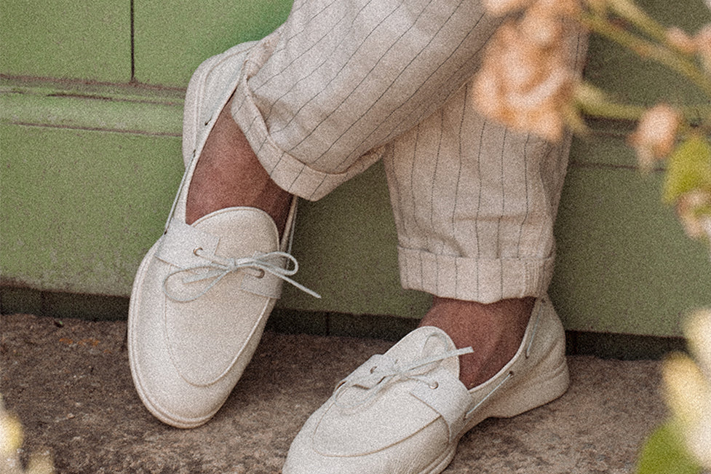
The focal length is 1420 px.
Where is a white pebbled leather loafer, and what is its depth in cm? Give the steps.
Location: (204, 279)
Edges: (185, 427), (235, 46)
Span in pixels = sqrt((235 - 185)^2 + (427 - 46)^2) = 384 px
Physical span: about 29.7 cm
Depth = focal length * physical span / span in pixels = 1420 * 29.7 / 384 = 109.8 cm
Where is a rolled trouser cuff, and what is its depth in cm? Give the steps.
Location: (474, 275)
Edges: (400, 270), (549, 281)
Span in pixels = sqrt((549 - 400)^2 + (281 - 270)^2) = 149 px
Physical span: about 11.5 cm
Depth = focal length * physical span / span in pixels = 1420 * 11.5 / 149 = 109.6 cm
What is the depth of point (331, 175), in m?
1.066
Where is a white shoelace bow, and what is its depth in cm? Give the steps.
Location: (232, 266)
Edges: (164, 277), (298, 265)
Span in pixels = sqrt((298 - 164)^2 + (277 - 265)^2) = 135 px
Physical span: about 10.5 cm
Depth = focal length * physical span / span in pixels = 1420 * 10.5 / 135 = 110.4 cm
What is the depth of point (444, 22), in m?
0.951
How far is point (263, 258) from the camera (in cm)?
112.0
